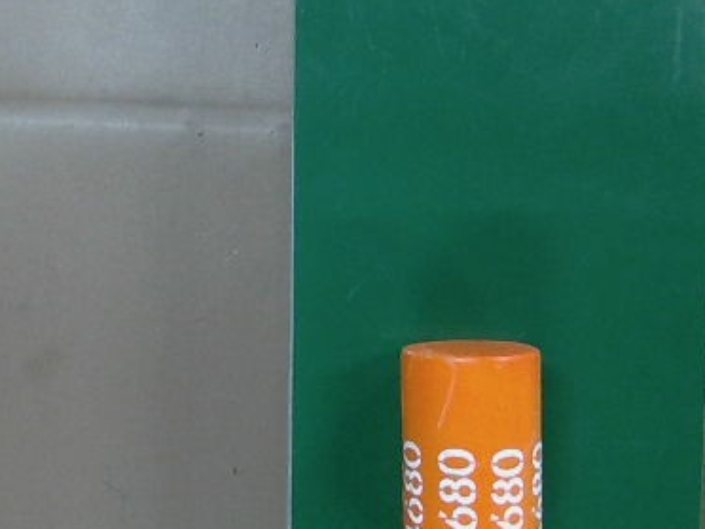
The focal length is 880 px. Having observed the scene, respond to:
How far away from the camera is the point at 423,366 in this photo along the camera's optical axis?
27.8 centimetres

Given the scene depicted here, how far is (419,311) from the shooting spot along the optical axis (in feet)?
1.01

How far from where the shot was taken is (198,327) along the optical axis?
380mm

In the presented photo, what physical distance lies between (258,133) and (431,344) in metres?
0.13

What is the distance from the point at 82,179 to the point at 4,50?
6.4 centimetres

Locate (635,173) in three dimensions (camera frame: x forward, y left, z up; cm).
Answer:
(30.6, -9.9, 3.2)

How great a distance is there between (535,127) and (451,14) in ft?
0.16

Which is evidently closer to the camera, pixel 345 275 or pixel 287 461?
pixel 345 275

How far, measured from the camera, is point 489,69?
0.30 meters

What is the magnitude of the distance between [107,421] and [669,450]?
0.760 ft

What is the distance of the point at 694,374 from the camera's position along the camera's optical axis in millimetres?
310

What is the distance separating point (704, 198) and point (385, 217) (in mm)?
112

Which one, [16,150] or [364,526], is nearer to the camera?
[364,526]

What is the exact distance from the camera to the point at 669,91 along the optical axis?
304 mm

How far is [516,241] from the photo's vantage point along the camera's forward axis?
1.007 feet

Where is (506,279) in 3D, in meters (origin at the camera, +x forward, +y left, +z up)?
(0.308, -0.054, -0.005)

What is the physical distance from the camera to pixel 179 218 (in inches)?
14.89

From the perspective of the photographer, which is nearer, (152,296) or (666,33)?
(666,33)

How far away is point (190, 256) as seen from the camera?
379 millimetres

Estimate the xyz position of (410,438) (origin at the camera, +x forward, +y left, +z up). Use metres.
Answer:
(0.284, -0.019, -0.057)

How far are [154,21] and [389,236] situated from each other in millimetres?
151
